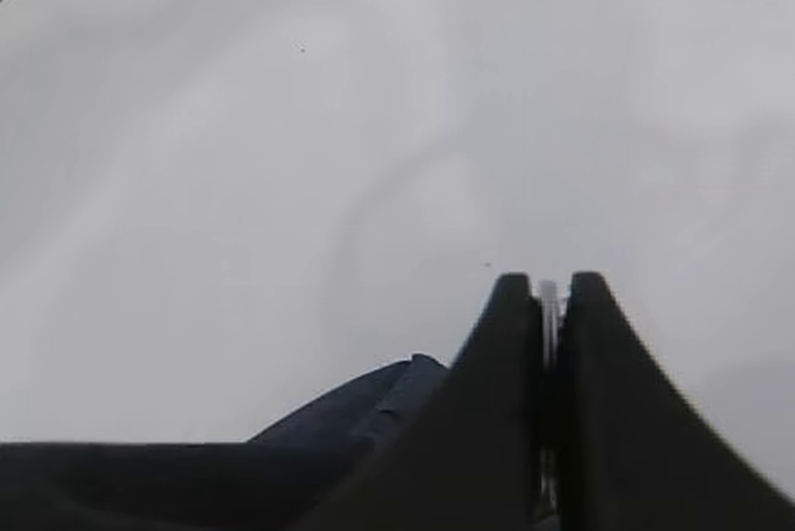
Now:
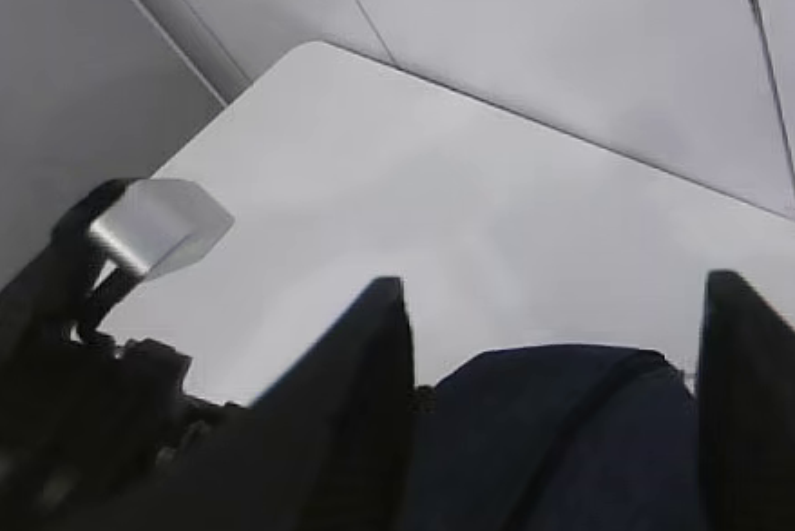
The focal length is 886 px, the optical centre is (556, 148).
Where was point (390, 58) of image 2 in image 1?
out of view
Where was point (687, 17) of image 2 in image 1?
out of view
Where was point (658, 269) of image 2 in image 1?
[761, 109]
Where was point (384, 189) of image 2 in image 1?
out of view
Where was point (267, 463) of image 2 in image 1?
on the gripper
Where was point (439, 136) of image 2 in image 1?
out of view
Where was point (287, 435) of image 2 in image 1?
on the gripper
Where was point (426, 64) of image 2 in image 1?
out of view
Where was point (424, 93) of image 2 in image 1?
out of view
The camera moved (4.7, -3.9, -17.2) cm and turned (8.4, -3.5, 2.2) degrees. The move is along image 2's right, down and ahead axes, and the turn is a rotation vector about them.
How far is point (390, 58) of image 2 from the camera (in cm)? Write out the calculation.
Same point in image 1: out of view, so can't triangulate
Depth by eye: about 74.9 cm
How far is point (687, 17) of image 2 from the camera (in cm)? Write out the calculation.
Same point in image 1: out of view, so can't triangulate
Depth by eye: about 44.1 cm
